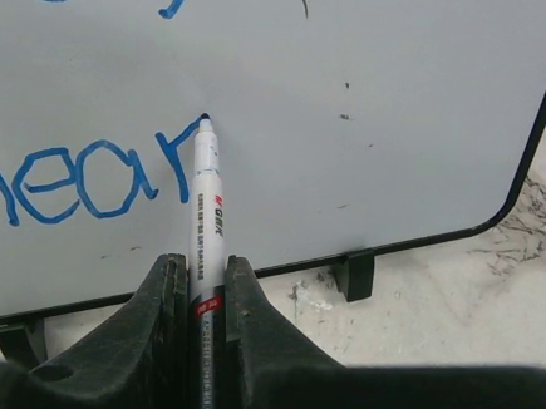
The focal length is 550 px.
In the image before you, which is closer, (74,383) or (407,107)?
(74,383)

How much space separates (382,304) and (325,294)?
31 mm

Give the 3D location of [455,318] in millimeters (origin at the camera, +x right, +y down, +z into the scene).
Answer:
(95, 60, 295)

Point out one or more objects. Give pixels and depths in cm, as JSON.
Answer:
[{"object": "white marker", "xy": [206, 202], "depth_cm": 15.8}]

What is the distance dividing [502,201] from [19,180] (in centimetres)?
20.9

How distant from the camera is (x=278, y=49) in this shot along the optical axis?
181 millimetres

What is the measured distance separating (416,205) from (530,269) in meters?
0.106

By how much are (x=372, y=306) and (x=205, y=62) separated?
16.6cm

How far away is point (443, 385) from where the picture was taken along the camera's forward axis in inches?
1.29

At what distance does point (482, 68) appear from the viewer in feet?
0.674

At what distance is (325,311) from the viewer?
11.15 inches

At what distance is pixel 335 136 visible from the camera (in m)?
0.211

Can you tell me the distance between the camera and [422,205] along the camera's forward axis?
0.812 feet

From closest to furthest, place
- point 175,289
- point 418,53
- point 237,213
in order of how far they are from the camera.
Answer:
point 175,289, point 418,53, point 237,213

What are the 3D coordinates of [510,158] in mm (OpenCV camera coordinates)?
(101, -20, 241)

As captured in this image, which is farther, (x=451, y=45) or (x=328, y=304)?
(x=328, y=304)

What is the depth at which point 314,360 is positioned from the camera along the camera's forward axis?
0.075 metres

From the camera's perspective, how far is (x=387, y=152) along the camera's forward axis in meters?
0.223
